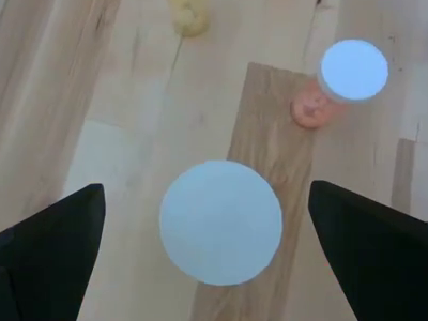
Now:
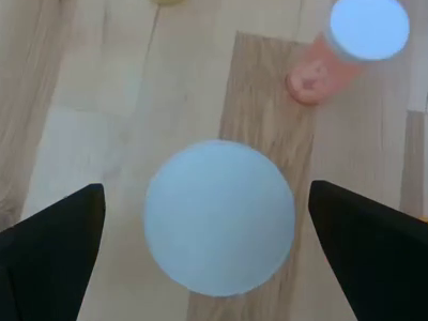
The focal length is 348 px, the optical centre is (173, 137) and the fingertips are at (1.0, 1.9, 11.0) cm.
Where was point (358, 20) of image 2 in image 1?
[345, 67]
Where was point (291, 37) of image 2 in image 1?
[297, 69]
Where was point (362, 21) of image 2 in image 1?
[348, 67]
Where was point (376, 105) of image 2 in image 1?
[370, 132]
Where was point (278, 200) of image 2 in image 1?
[269, 213]
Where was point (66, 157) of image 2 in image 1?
[96, 165]
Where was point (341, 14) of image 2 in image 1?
[331, 60]
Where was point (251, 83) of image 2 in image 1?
[260, 108]
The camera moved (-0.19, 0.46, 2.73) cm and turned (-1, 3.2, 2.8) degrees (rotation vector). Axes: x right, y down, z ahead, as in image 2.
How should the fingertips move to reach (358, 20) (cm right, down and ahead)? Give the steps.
In image 1: (345, 67)
Lens distortion: small
Without the rotation = (345, 67) rotated by (1, -3.2, -2.8) degrees = (318, 55)
Shift in x = 318 - 358 = -40 px
Pixels from centre = 318 - 173 = 145 px
Depth = (focal length × move right - pixels from centre × move ahead) / shift = (348 × (-0.19) - 145 × 2.73) / (-40) = (-66.12 - 395.85) / (-40) = -461.97 / (-40) = 11.5 cm
Right of the camera = (x - centre x) × depth / focal length = (358 - 173) × 11.5 / 348 = 6.1 cm
Down from the camera = (y - centre y) × depth / focal length = (20 - 137) × 11.5 / 348 = -3.9 cm
Offset = (right, down, depth) - fingertips = (6.1, -3.9, 11.5) - (1.0, 1.9, 11.0) = (5.1, -5.8, 0.5) cm
Between the fingers? no
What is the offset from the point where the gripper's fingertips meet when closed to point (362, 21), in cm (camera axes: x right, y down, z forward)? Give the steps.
In image 1: (348, 67)
Lens distortion: small
Without the rotation = (348, 67) rotated by (1, -3.2, -2.8) degrees = (321, 55)
Shift in x = 321 - 362 = -41 px
Pixels from centre = 321 - 173 = 148 px
Depth = (focal length × move right - pixels from centre × move ahead) / shift = (348 × (-0.19) - 148 × 2.73) / (-41) = (-66.12 - 404.04) / (-41) = -470.16 / (-41) = 11.5 cm
Right of the camera = (x - centre x) × depth / focal length = (362 - 173) × 11.5 / 348 = 6.2 cm
Down from the camera = (y - centre y) × depth / focal length = (21 - 137) × 11.5 / 348 = -3.8 cm
Offset = (right, down, depth) - fingertips = (6.2, -3.8, 11.5) - (1.0, 1.9, 11.0) = (5.2, -5.7, 0.5) cm
Between the fingers? no
